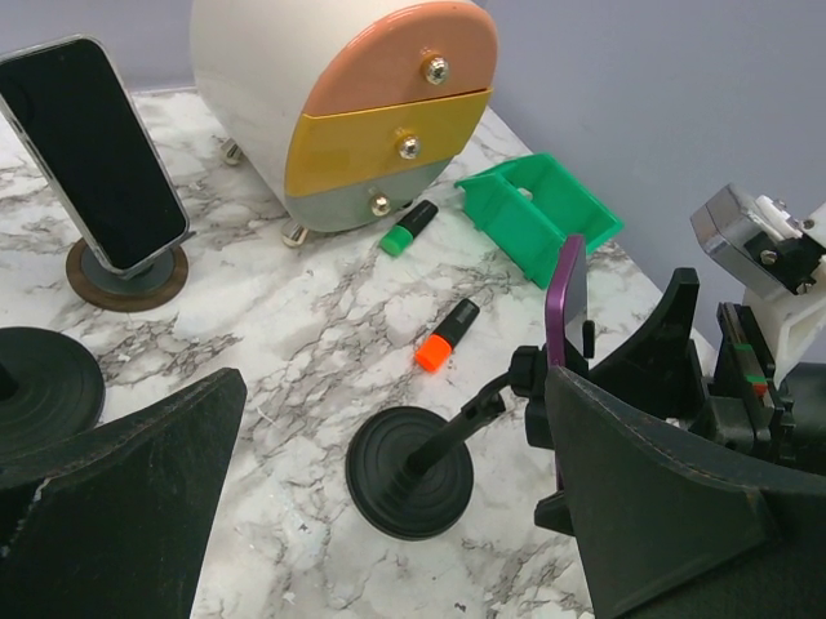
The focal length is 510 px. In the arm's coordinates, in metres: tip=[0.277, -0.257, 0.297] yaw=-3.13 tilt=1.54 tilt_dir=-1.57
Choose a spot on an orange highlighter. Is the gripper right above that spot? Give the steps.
Orange highlighter: pixel (452, 329)
Where the gripper would land: (265, 569)
Gap right in the image ≈ 0.145 m
Gap up in the image ≈ 0.231 m
Image right, in the arm's axes = (cos(yaw), sin(yaw)) = (cos(-3.13), sin(-3.13)) = (-1.000, -0.012)
Image up, in the arm's axes = (-sin(yaw), cos(yaw)) = (0.012, -1.000)
Move = gap right * image right + gap up * image up = 0.145 * (-1.000, -0.012) + 0.231 * (0.012, -1.000) = (-0.142, -0.233) m
Target = tip + move = (0.277, -0.257) + (-0.142, -0.233) = (0.135, -0.490) m
Length of the move = sqrt((-0.142)^2 + (-0.233)^2) = 0.273 m
Lined up (within 0.02 m)? 0.273 >= 0.02, so no
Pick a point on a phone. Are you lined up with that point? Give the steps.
Phone: pixel (65, 97)
Where the gripper would land: (265, 569)
Gap right in the image ≈ -0.188 m
Gap up in the image ≈ 0.228 m
Image right, in the arm's axes = (cos(yaw), sin(yaw)) = (cos(-3.13), sin(-3.13)) = (-1.000, -0.012)
Image up, in the arm's axes = (-sin(yaw), cos(yaw)) = (0.012, -1.000)
Move = gap right * image right + gap up * image up = -0.188 * (-1.000, -0.012) + 0.228 * (0.012, -1.000) = (0.191, -0.226) m
Target = tip + move = (0.277, -0.257) + (0.191, -0.226) = (0.468, -0.483) m
Length of the move = sqrt(0.191^2 + (-0.226)^2) = 0.296 m
Lined up (within 0.02 m)? 0.296 >= 0.02, so no
